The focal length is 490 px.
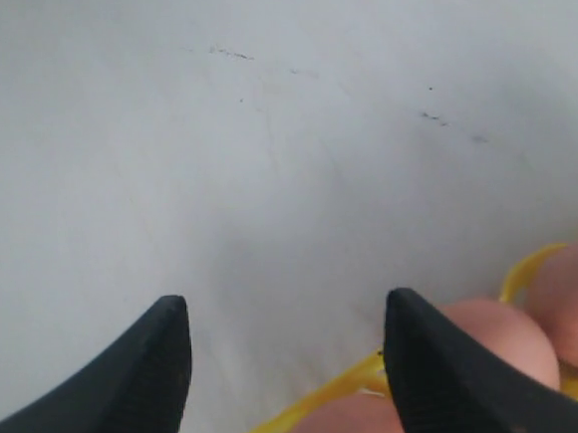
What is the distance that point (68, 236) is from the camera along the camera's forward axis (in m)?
0.253

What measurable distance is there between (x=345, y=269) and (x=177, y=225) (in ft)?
0.285

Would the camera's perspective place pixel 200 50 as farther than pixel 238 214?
Yes

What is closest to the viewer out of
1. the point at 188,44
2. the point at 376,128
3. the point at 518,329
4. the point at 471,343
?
the point at 471,343

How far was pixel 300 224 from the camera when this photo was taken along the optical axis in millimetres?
243

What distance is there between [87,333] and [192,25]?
0.184 m

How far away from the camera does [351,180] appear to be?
0.815ft

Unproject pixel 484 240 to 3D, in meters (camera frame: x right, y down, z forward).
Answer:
(0.091, 0.011, 0.232)

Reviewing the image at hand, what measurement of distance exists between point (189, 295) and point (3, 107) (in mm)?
165

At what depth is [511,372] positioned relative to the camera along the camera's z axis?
82 mm

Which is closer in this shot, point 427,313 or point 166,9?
point 427,313

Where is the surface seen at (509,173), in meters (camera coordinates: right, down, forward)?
(0.107, -0.021, 0.242)

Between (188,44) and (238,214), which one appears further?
(188,44)

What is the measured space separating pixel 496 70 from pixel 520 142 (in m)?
0.044

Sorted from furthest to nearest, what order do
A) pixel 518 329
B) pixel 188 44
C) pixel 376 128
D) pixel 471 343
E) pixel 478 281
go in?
pixel 188 44
pixel 376 128
pixel 478 281
pixel 518 329
pixel 471 343

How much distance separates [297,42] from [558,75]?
0.460 ft

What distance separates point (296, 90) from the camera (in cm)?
27.0

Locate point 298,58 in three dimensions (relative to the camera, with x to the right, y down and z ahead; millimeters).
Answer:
(5, -91, 277)

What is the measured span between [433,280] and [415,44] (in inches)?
5.24

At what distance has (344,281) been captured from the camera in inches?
9.12

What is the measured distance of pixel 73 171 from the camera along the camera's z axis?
26.6cm

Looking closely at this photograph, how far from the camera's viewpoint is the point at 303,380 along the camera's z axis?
0.719 feet

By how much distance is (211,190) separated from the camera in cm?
25.4
